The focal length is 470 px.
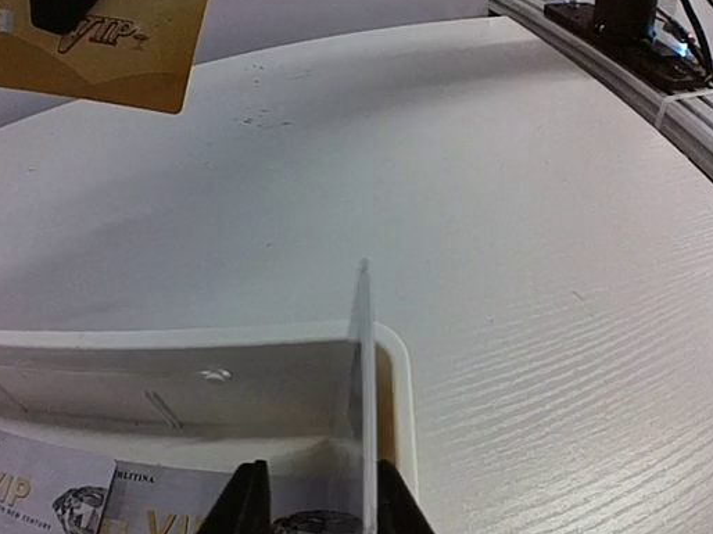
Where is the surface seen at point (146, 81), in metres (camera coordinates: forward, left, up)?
(0.148, 0.074, 0.066)

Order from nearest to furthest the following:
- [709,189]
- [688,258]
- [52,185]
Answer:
1. [688,258]
2. [709,189]
3. [52,185]

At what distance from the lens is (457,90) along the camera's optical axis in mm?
356

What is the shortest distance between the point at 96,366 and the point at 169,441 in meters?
0.04

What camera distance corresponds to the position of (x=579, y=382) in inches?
7.16

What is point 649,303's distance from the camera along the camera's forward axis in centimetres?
20.4

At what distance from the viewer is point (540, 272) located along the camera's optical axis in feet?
0.73

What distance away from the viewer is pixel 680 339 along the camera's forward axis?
0.19 m

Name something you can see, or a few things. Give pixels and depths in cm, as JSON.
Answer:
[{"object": "gold credit card", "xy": [93, 33], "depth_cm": 13.3}]

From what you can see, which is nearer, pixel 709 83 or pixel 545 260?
pixel 545 260

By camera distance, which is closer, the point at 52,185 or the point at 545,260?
the point at 545,260

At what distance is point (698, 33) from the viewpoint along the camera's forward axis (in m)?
0.30

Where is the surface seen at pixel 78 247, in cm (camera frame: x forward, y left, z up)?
(26.8, 17.8, 1.1)

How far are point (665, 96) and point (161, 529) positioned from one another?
42.4cm

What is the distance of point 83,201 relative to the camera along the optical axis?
30.1 cm

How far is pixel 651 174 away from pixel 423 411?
0.729 ft

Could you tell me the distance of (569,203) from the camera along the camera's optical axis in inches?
10.08

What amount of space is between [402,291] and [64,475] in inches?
6.57
